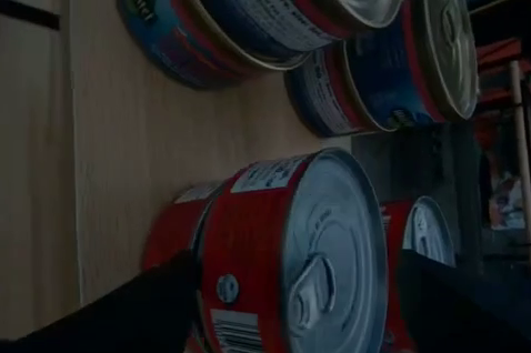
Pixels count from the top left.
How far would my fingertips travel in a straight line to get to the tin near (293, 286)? 0.7 cm
